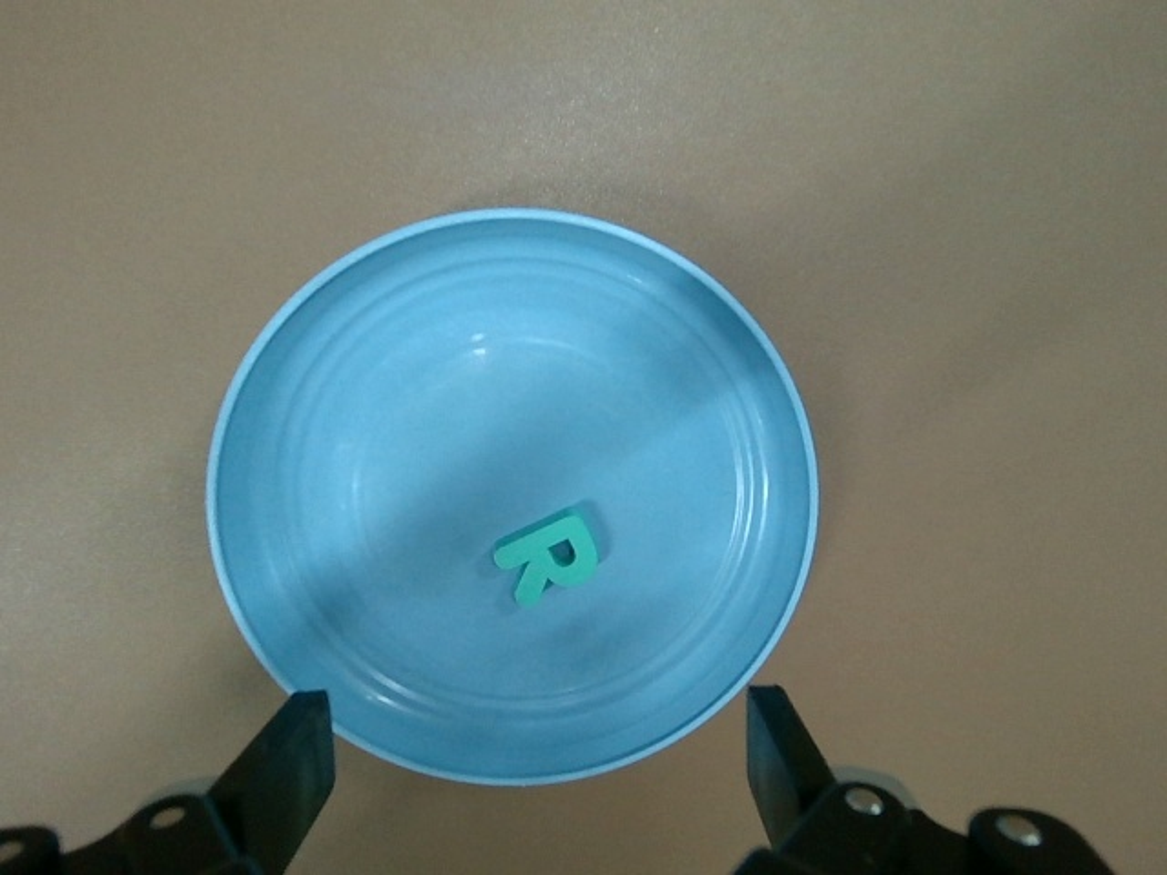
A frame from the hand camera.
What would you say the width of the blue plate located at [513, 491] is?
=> 19.5 centimetres
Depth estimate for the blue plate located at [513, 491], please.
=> 24.9 centimetres
